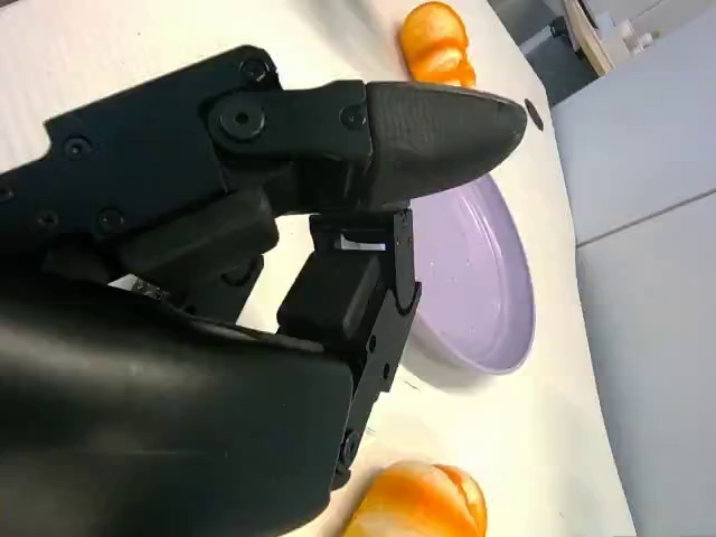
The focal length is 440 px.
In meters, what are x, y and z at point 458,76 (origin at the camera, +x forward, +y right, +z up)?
(0.384, 0.088, 0.173)

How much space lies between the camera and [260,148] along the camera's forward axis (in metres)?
0.070

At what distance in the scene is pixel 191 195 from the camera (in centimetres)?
6.6

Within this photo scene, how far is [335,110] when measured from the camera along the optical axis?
0.241 feet

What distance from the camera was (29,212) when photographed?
0.062m

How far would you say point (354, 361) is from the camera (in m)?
0.094

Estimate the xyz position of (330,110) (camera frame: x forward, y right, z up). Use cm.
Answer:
(7.3, -0.5, 2.7)

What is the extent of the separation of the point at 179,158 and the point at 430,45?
37.0 centimetres

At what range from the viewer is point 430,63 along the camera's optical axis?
0.379 m

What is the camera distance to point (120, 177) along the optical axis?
64mm

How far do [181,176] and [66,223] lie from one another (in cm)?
1.7

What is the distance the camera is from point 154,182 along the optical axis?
0.214 ft

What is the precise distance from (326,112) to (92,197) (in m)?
0.038

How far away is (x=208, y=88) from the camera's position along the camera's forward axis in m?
0.069

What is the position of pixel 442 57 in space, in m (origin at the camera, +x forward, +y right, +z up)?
(0.378, 0.073, 0.187)
